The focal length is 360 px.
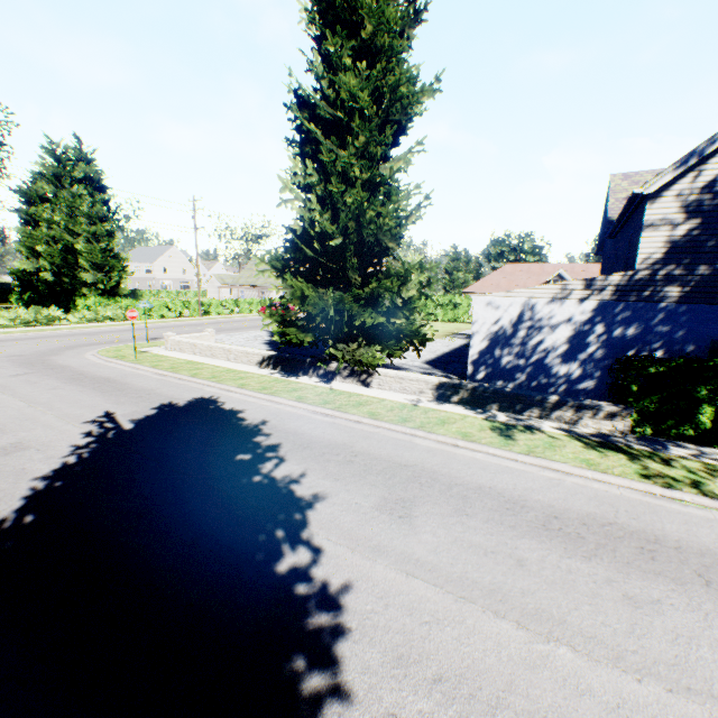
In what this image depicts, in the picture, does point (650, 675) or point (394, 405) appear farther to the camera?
point (394, 405)

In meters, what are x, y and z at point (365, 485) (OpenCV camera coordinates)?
(0.12, 2.42, 6.88)

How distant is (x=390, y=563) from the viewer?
4.93 metres

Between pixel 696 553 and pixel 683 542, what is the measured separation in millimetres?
245

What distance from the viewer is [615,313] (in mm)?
12070

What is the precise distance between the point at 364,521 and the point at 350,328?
9.00 metres

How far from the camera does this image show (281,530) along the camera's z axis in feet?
18.2

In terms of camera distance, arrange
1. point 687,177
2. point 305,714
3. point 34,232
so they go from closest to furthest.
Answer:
point 305,714 < point 687,177 < point 34,232

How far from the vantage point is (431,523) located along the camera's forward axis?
5.81 metres

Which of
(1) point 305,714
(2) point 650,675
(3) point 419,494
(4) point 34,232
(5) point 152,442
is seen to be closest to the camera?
(1) point 305,714

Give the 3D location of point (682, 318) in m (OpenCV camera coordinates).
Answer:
(10.11, -1.28, 11.22)

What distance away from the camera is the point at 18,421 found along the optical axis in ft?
30.9

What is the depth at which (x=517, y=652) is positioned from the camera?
377 cm

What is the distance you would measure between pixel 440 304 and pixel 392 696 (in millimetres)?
40126

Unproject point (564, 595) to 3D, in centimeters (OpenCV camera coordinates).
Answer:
(258, 296, 450)

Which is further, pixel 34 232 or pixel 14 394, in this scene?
pixel 34 232

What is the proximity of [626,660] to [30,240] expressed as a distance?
204 ft

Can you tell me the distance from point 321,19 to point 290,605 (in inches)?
618

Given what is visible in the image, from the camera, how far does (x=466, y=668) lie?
3.60 meters

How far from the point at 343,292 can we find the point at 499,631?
37.9 feet

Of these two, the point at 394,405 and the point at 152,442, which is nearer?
the point at 152,442

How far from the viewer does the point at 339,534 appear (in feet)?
18.0

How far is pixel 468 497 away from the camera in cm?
657
